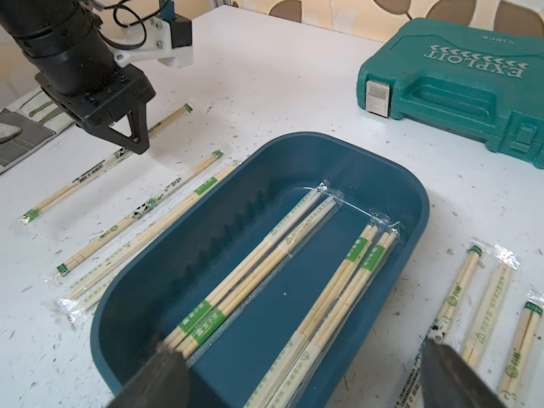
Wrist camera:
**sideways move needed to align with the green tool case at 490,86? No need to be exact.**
Right: 0.22 metres

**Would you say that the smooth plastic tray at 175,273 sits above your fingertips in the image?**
Yes

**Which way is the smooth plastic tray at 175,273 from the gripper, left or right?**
Left

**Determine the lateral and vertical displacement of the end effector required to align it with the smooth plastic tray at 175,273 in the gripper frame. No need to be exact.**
Left: 0.11 metres / down: 0.11 metres

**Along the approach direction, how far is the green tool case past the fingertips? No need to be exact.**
0.33 metres

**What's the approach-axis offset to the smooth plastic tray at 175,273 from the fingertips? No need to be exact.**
0.16 metres

